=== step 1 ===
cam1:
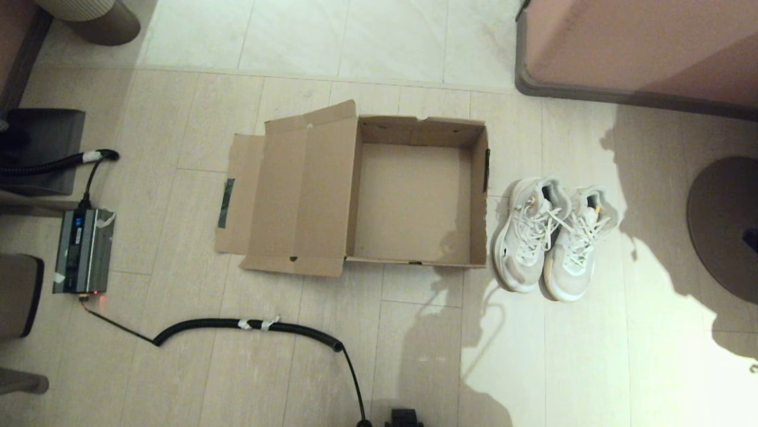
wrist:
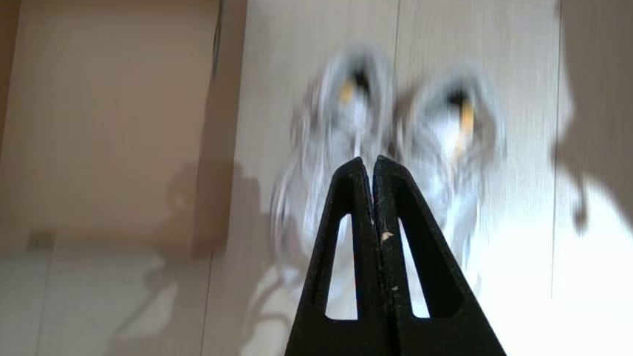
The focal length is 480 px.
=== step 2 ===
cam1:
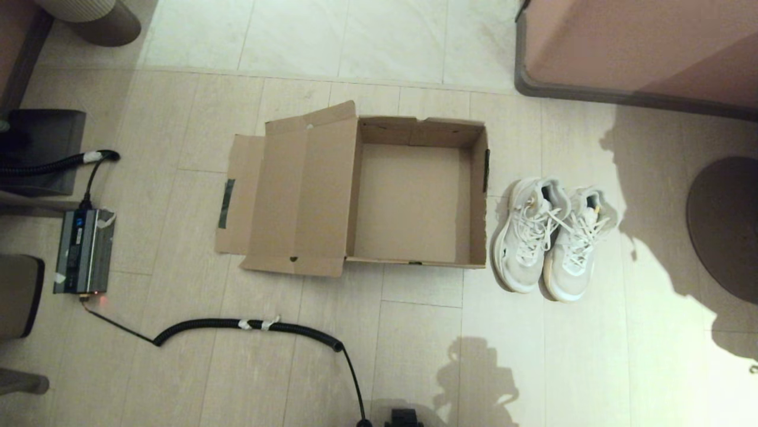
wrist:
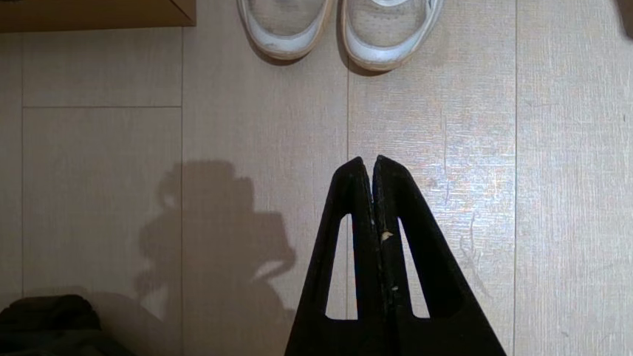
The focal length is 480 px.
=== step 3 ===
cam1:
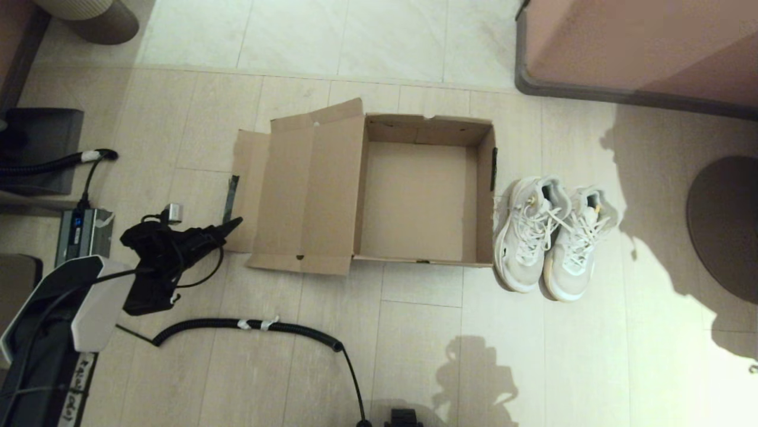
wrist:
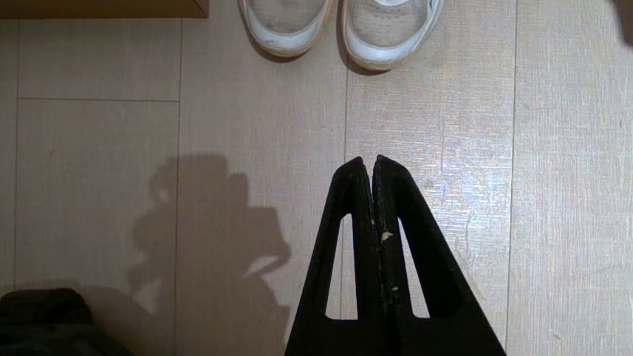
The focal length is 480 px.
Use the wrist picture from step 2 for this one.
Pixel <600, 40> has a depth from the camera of 56.3 centimetres.
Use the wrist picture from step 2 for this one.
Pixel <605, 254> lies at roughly 56.6 centimetres from the camera.
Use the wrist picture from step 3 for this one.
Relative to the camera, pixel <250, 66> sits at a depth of 58.8 centimetres.
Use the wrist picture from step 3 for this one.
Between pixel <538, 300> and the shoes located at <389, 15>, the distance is 38.5 centimetres.
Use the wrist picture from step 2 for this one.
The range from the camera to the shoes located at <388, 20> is 52.6 centimetres.
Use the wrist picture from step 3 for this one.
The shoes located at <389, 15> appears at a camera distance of 52.4 centimetres.
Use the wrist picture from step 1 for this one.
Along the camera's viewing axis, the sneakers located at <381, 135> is 48.6 centimetres out.
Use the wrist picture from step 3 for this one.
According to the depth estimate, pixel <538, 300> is 57.4 centimetres from the camera.
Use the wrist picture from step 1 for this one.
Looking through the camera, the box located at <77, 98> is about 62.5 centimetres away.
